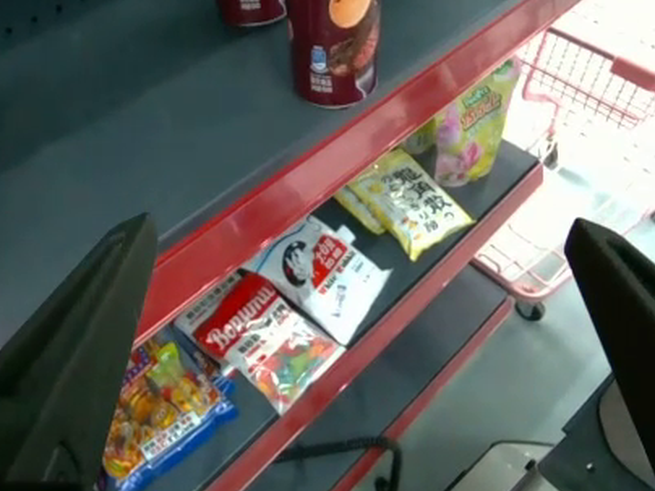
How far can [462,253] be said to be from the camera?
860 millimetres

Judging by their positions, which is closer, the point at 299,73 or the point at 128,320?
the point at 128,320

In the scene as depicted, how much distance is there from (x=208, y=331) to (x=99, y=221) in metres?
0.388

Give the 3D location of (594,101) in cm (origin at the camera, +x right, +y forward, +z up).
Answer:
(43.8, 87.9, 23.7)

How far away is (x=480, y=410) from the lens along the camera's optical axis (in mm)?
1206

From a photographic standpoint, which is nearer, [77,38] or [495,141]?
[77,38]

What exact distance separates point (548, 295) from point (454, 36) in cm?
96.7

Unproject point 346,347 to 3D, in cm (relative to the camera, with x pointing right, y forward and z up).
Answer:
(2.6, 74.0, -14.3)

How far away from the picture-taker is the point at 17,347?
84 millimetres

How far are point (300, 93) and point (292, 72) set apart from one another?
0.056ft

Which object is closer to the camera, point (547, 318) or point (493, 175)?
point (493, 175)

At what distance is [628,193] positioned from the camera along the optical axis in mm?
1497

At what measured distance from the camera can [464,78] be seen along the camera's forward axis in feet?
1.516

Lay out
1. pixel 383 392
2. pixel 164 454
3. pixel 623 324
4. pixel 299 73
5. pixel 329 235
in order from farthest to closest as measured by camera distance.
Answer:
pixel 383 392 > pixel 329 235 > pixel 164 454 > pixel 299 73 > pixel 623 324

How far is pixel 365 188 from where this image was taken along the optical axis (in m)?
0.872

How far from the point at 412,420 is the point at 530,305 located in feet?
1.388

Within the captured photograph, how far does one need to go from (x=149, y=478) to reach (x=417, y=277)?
455 mm

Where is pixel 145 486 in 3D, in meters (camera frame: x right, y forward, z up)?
(-0.217, 0.624, -0.288)

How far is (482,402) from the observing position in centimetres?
121.7

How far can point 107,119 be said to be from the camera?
41.1cm

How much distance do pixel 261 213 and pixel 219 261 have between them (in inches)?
1.73

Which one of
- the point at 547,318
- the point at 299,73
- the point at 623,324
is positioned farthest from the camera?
the point at 547,318

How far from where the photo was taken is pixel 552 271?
131.7 centimetres
